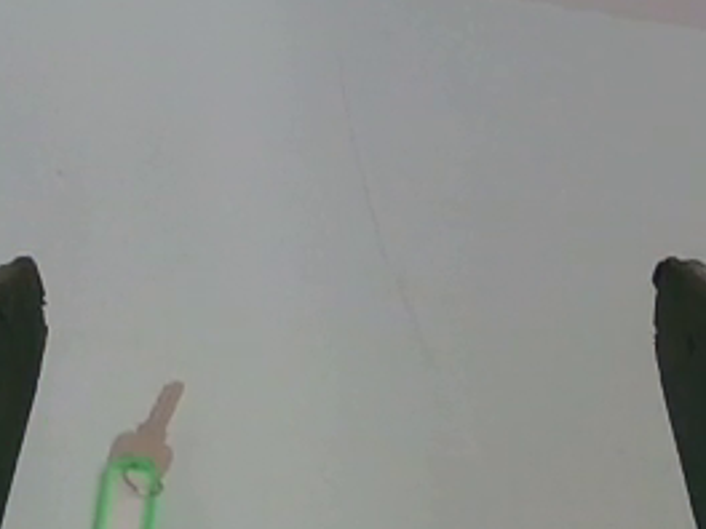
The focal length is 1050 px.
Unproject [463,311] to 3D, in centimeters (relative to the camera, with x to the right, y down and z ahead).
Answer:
(5.9, 2.4, 56.5)

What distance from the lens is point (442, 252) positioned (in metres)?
0.591

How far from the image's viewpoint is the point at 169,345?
497 millimetres

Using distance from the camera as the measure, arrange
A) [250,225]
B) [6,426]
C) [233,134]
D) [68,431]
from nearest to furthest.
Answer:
[6,426] → [68,431] → [250,225] → [233,134]

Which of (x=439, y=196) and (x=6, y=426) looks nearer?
(x=6, y=426)

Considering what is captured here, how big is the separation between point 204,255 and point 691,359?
421 millimetres

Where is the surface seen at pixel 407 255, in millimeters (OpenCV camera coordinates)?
(30, -6, 582)

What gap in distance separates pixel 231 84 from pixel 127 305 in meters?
0.189

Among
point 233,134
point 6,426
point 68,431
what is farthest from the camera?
point 233,134

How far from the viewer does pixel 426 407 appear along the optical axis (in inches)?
20.28

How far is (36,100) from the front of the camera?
580mm

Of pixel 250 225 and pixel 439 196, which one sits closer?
pixel 250 225

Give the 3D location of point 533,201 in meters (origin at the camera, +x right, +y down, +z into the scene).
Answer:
(0.111, -0.039, 0.641)

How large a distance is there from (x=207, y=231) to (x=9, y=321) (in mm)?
419

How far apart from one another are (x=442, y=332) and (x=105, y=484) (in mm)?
193

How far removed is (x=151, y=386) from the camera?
480mm

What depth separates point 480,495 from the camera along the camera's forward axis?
491 millimetres

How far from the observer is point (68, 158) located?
55.8cm

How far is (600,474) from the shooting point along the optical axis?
517mm

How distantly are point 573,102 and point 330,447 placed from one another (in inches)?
13.78

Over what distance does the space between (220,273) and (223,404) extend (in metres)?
0.078

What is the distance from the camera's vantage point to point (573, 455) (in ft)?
1.705
